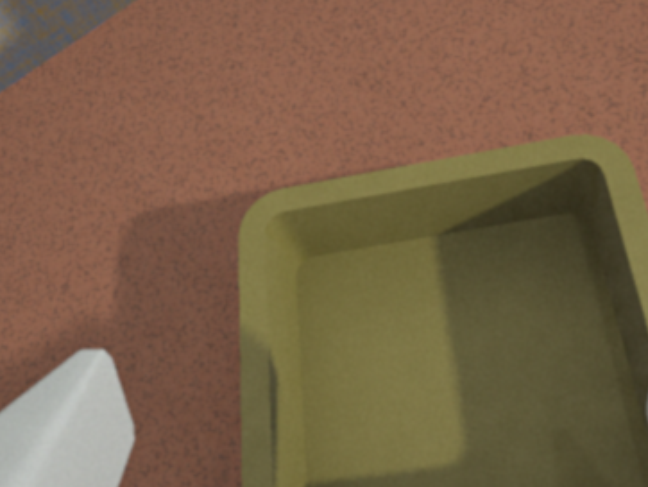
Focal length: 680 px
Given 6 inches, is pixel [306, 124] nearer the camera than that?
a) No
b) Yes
a) No
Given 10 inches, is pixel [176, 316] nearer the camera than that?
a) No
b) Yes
b) Yes
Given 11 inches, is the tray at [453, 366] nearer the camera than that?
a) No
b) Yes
b) Yes
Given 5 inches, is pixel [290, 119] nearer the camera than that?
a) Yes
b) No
b) No
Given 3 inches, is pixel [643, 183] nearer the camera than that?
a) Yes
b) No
b) No
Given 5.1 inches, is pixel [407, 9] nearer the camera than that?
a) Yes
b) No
b) No
